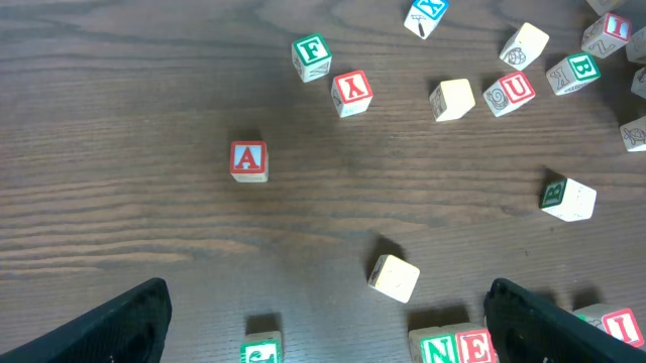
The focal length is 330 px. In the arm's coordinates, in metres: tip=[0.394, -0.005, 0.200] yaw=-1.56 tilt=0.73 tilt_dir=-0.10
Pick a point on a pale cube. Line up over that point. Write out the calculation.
Pale cube: at (568, 200)
Where the gripper would land: (300, 281)
Error right in the image ≈ 0.246 m
Error up in the image ≈ 0.074 m
Image right, in the arm's axes = (cos(yaw), sin(yaw)) = (cos(-1.56), sin(-1.56)) = (0.011, -1.000)
Image up, in the arm's axes = (-sin(yaw), cos(yaw)) = (1.000, 0.011)
Move = error right · image right + error up · image up = 0.246 · (0.011, -1.000) + 0.074 · (1.000, 0.011) = (0.077, -0.245) m
Goal = tip + move = (0.394, -0.005) + (0.077, -0.245) = (0.471, -0.250) m
Distance to move = √(0.077² + (-0.245)²) = 0.257 m
Lined up to begin with (within 0.02 m)? 0.257 ≥ 0.02, so no
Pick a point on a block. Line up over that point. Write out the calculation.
Block: at (396, 273)
Where the gripper would land: (300, 281)
Error right in the image ≈ 0.078 m
Error up in the image ≈ 0.007 m
Image right, in the arm's axes = (cos(yaw), sin(yaw)) = (cos(-1.56), sin(-1.56)) = (0.011, -1.000)
Image up, in the arm's axes = (-sin(yaw), cos(yaw)) = (1.000, 0.011)
Move = error right · image right + error up · image up = 0.078 · (0.011, -1.000) + 0.007 · (1.000, 0.011) = (0.008, -0.078) m
Goal = tip + move = (0.394, -0.005) + (0.008, -0.078) = (0.402, -0.083) m
Distance to move = √(0.008² + (-0.078)²) = 0.078 m
Lined up to begin with (within 0.02 m)? 0.078 ≥ 0.02, so no
